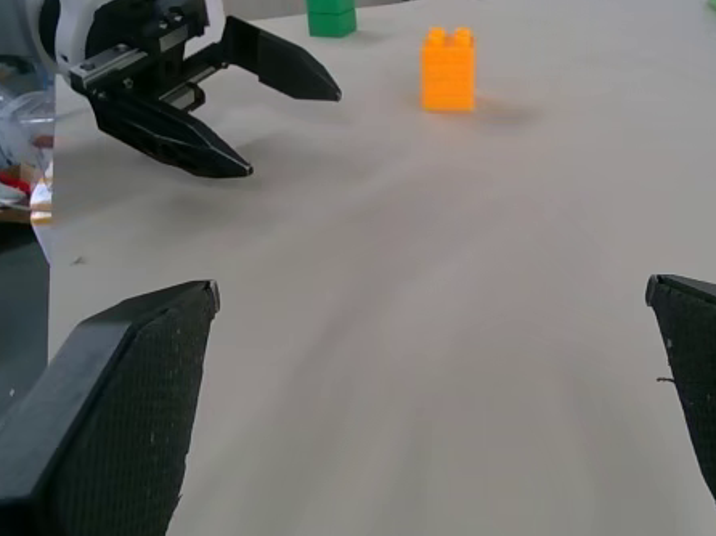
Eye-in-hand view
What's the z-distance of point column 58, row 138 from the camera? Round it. Approx. 38 centimetres
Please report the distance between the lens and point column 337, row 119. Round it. Approx. 39 centimetres
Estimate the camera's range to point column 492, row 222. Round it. Approx. 27 centimetres
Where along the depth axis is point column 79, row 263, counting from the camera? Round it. Approx. 27 centimetres
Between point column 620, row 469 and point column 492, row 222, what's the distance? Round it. Approx. 14 centimetres
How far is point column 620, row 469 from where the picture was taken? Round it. Approx. 16 centimetres
